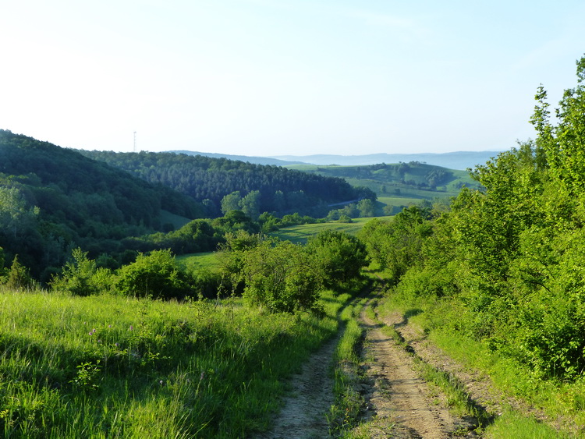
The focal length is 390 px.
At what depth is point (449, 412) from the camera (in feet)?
26.8

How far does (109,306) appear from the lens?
10.8 m

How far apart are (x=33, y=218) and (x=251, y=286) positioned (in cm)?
7127

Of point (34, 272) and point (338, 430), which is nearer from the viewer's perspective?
point (338, 430)

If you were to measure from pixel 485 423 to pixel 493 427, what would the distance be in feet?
1.54

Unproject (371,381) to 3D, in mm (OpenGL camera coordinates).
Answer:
(2110, -4324, -10492)

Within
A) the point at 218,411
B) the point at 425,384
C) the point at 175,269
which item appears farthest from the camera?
the point at 175,269

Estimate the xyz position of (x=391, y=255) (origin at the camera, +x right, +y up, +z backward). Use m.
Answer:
(11.98, -4.36, -47.81)

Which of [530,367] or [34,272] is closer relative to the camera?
[530,367]

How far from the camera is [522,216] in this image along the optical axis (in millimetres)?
12016

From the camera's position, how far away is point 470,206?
18.2 meters

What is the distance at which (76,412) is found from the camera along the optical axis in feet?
17.9

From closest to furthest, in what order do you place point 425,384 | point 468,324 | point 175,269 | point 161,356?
point 161,356, point 425,384, point 468,324, point 175,269

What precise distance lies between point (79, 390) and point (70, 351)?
39.4 inches

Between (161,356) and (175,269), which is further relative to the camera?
(175,269)

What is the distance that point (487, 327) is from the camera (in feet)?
43.2

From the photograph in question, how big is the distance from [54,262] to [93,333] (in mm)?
71252

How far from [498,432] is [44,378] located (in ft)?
24.7

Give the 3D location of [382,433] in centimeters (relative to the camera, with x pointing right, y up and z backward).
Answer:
(155, -368, -678)

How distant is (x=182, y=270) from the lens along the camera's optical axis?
164 ft

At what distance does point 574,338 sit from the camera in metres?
8.11

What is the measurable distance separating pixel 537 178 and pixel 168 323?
14.1 metres

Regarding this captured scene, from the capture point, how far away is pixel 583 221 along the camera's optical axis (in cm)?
942
